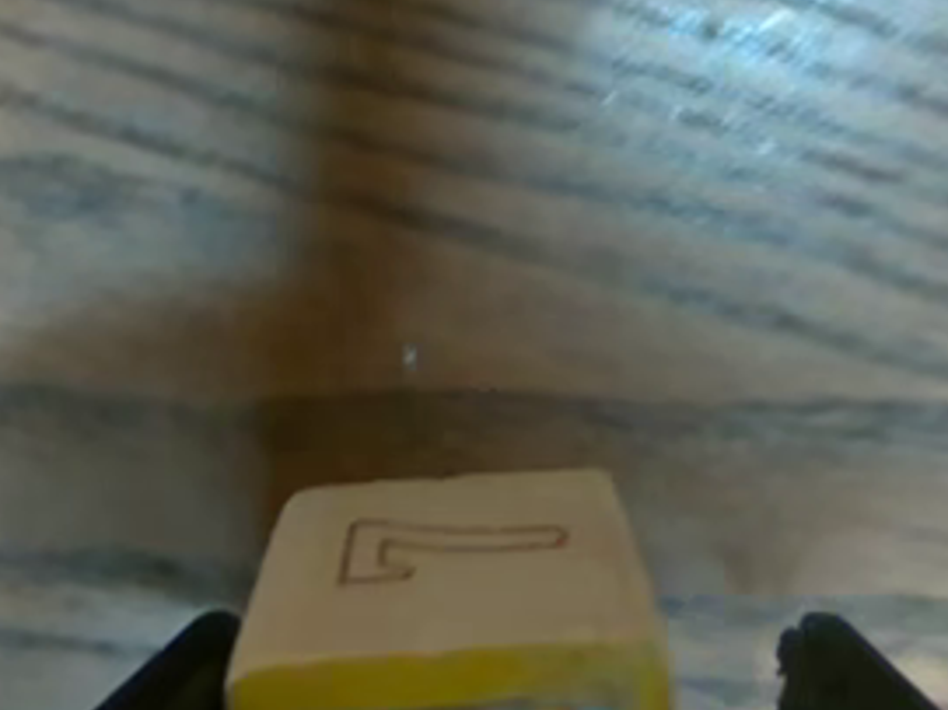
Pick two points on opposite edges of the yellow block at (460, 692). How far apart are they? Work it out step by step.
Actual size ≈ 2.9 cm
Endpoints: (228, 702), (665, 684)
Size in the image = √((665 - 228)² + (702 - 684)²) = 437 px
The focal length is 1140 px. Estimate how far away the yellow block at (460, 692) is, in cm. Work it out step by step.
Depth = focal length · actual size / size in the image = 1140 · 2.9 / 437 = 7.6 cm
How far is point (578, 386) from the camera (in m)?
0.103
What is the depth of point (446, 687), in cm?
7.5
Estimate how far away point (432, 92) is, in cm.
9.8
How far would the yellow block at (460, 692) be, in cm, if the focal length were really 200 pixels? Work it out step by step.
Depth = focal length · actual size / size in the image = 200 · 2.9 / 437 = 1.3 cm
